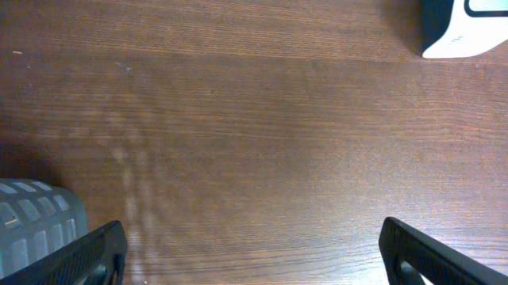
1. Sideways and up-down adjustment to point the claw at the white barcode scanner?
23.5 cm right, then 6.7 cm up
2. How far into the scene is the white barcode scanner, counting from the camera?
28.6 cm
